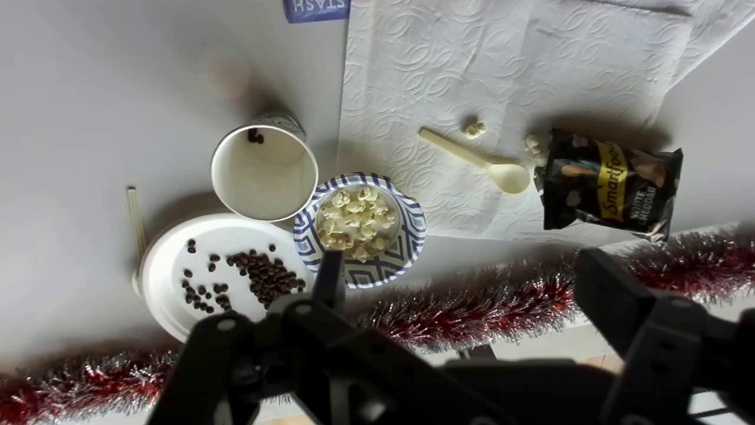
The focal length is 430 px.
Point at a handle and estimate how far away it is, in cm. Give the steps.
Pixel: (428, 136)
Edge pixels: (420, 131), (489, 166)
Span in pixels = √((489 − 420)² + (166 − 131)²) = 77 px
True span ≈ 9.0 cm
Distance = focal length × true span / span in pixels = 430 × 9.0 / 77 = 50.3 cm
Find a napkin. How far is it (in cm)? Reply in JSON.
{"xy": [507, 62], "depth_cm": 45.7}
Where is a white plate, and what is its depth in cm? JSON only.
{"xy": [226, 234], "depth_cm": 50.8}
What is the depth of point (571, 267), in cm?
59.0
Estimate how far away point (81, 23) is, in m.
0.399
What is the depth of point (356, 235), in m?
0.525
